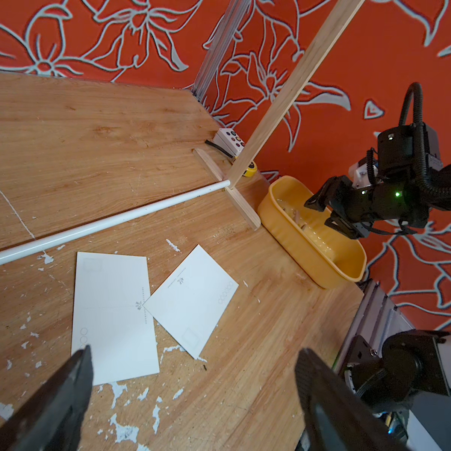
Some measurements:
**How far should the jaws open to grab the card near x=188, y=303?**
9 cm

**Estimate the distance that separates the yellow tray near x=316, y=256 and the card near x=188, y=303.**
28 cm

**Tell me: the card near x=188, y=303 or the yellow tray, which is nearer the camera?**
the card

